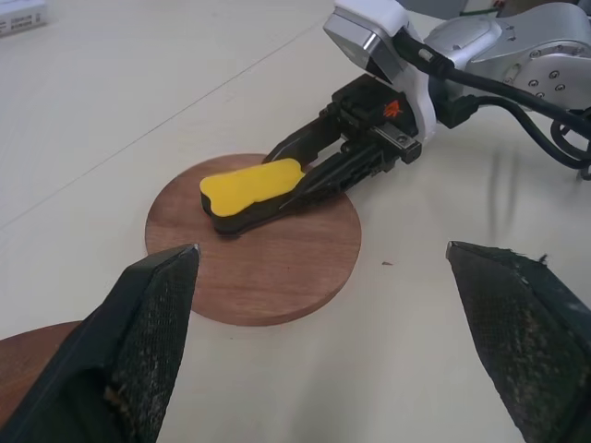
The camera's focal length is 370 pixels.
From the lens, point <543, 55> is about 21.6cm away.
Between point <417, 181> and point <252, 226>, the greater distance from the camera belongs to point <417, 181>.
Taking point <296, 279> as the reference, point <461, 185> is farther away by 8.1cm.
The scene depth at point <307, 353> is 19.6cm.
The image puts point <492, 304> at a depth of 8.0cm.
